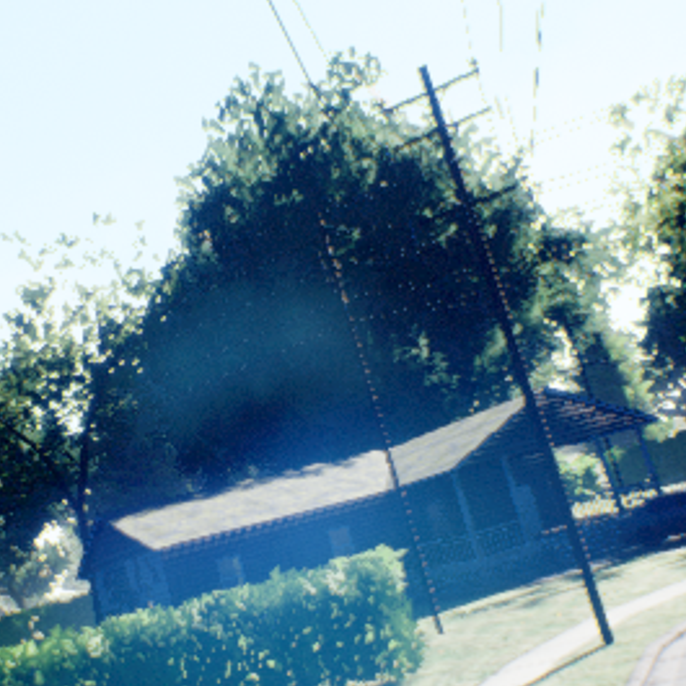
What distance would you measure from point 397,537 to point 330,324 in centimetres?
1893

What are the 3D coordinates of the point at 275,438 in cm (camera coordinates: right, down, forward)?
(-397, 555, 4601)

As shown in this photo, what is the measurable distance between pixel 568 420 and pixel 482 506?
5710mm

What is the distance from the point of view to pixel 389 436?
173ft

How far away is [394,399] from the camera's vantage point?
158 feet

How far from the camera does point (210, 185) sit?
6144 centimetres

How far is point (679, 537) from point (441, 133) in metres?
20.2

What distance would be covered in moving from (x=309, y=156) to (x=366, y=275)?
834cm

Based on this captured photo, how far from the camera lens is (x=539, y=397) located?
113 feet

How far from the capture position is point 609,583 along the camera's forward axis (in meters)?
23.1

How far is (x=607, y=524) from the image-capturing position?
3394cm

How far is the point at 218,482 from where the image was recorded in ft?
166

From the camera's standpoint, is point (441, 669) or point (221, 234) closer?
point (441, 669)

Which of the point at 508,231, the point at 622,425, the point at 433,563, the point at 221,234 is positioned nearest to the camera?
the point at 433,563

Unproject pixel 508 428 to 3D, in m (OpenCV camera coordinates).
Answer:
(6.19, 3.49, 32.94)

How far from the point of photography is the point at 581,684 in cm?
1299

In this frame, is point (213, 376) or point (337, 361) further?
point (213, 376)

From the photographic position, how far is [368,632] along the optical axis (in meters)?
18.1

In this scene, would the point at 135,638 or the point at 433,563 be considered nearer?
the point at 135,638

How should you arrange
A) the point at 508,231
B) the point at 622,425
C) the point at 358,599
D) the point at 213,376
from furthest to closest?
the point at 508,231 > the point at 213,376 > the point at 622,425 > the point at 358,599

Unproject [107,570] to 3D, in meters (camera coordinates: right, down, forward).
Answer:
(-10.64, 10.29, 35.22)

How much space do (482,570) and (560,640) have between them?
13509mm

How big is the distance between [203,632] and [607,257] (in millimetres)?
60839
